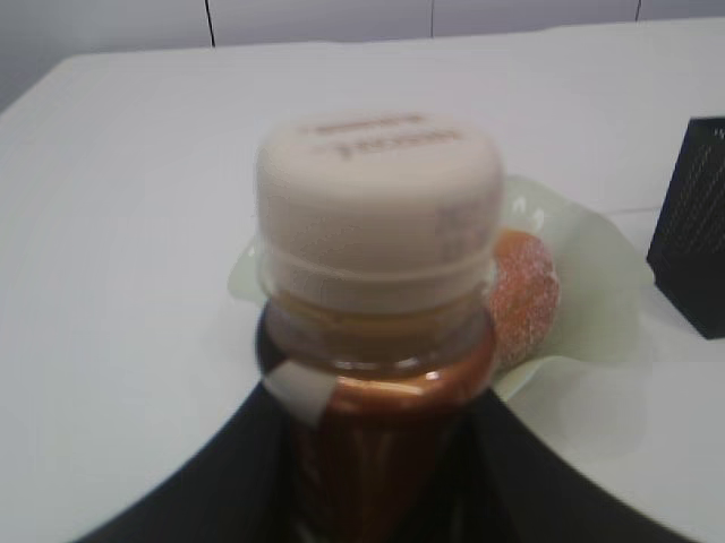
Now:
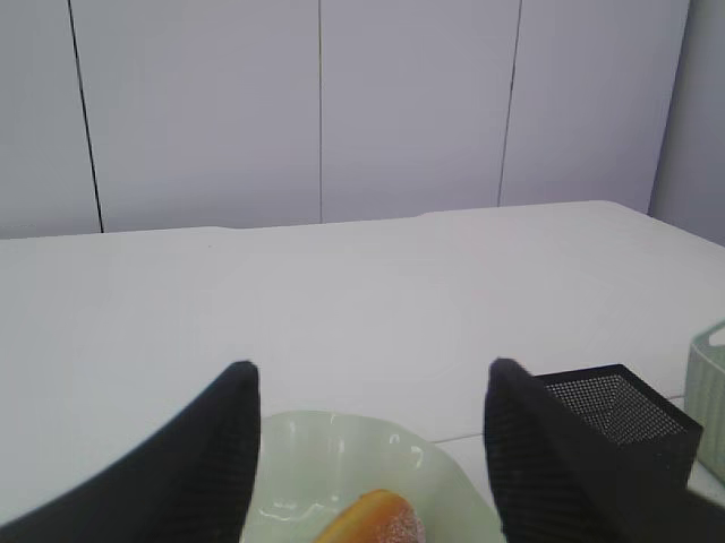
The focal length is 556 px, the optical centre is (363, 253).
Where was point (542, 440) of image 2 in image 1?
on the gripper
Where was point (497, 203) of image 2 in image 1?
[634, 16]
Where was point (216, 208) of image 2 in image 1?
[321, 21]
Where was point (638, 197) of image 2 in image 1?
out of view
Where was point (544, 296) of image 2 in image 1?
[688, 98]
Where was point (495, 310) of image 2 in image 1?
[629, 110]
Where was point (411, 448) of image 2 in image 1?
[540, 199]
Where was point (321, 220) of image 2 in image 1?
[430, 36]
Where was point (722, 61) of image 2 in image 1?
out of view
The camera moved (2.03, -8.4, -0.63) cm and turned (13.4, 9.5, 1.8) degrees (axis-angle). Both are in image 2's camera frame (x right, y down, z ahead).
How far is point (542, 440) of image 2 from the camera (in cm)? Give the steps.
Match in image 1: it moves with the camera, so can't triangulate
Depth by eye ~ 8.7 cm
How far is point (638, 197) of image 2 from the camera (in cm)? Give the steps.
Match in image 1: out of view, so can't triangulate
Depth by eye ~ 129.8 cm
